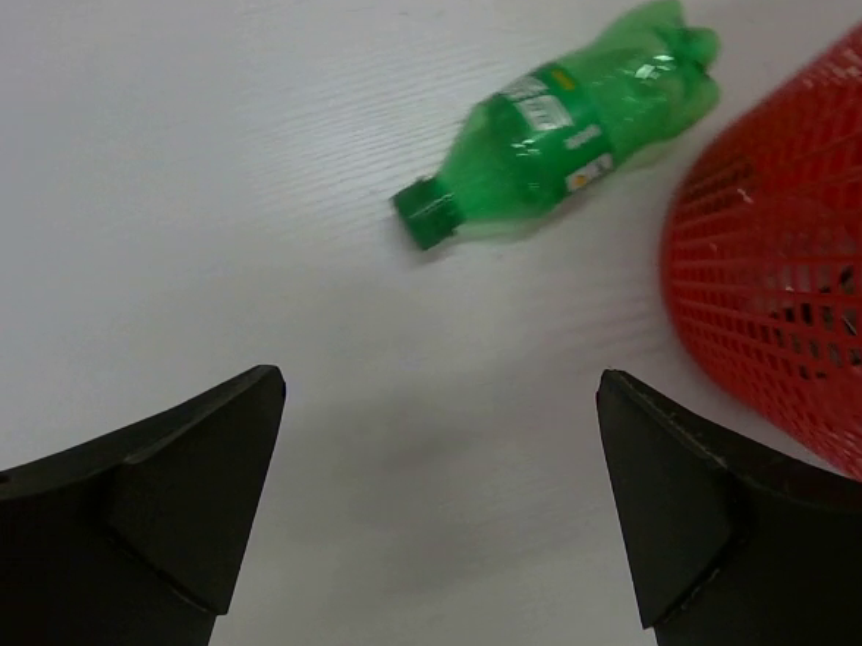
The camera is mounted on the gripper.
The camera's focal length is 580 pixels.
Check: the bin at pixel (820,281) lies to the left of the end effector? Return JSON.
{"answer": false}

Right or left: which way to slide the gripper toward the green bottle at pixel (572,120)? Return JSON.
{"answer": "right"}

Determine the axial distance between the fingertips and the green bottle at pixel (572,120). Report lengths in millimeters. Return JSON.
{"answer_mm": 134}

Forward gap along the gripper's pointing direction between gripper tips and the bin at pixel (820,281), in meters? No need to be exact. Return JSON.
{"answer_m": 0.03}

